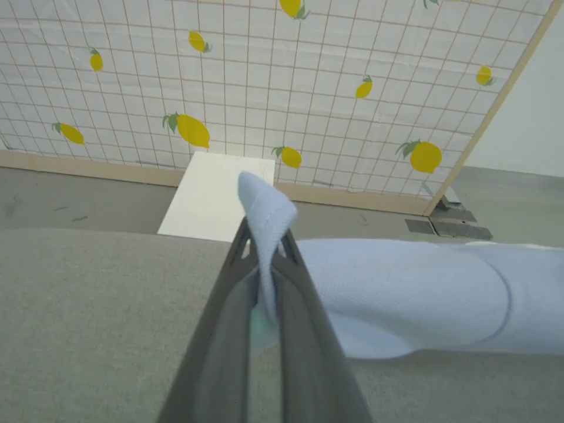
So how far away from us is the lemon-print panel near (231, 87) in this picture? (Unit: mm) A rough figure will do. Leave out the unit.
627
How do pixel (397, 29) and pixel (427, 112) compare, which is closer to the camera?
pixel (397, 29)
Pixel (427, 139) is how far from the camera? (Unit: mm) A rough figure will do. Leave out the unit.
719
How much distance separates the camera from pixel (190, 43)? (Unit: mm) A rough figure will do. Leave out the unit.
558
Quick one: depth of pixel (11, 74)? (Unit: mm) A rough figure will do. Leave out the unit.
591
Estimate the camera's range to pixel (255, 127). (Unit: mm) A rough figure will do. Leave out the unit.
700
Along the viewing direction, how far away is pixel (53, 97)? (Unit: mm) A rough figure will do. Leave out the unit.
637
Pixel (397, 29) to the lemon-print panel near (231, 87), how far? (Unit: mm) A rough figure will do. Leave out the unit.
350
